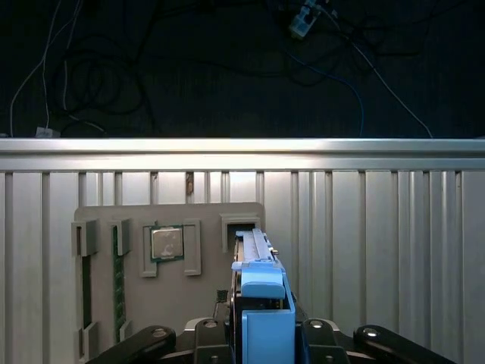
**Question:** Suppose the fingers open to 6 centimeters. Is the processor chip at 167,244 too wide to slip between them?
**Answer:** No

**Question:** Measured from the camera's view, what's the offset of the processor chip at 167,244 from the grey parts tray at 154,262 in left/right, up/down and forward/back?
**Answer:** Right 1.4 centimeters / up 1.8 centimeters / forward 0.1 centimeters

